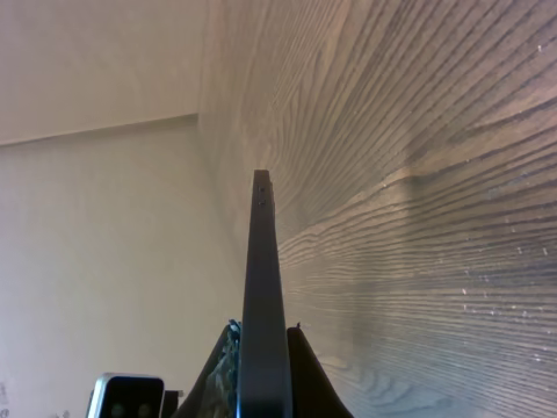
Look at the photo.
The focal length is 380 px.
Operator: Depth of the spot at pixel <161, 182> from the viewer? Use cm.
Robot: From the lens, the spot at pixel <161, 182> is about 90.4 centimeters away.
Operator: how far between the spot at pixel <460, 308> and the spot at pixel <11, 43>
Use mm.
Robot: The actual distance between the spot at pixel <460, 308> and the spot at pixel <11, 43> is close to 642 millimeters.
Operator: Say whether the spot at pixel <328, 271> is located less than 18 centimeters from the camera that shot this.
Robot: No.
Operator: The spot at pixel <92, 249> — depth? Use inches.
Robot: From the viewpoint of this photo, the spot at pixel <92, 249> is 32.9 inches away.
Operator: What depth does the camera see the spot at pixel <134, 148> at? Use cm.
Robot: The range from the camera to the spot at pixel <134, 148> is 90.4 centimeters.
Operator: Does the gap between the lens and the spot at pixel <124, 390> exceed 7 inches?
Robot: Yes.
